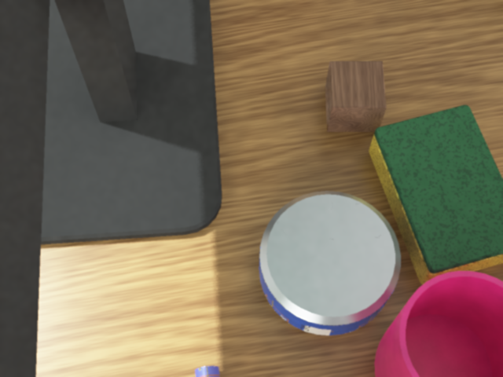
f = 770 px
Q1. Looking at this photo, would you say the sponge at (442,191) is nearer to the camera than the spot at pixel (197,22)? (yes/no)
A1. Yes.

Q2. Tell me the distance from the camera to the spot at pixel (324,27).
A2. 56.8 centimeters.

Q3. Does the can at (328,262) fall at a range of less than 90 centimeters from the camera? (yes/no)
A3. Yes.

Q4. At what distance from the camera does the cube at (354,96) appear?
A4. 50.4 centimeters.

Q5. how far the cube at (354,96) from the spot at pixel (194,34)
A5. 12.9 centimeters.

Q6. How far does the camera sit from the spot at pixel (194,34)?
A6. 55.3 centimeters.

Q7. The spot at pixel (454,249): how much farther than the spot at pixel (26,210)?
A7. 14.2 centimeters.

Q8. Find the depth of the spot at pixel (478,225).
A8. 47.2 centimeters.

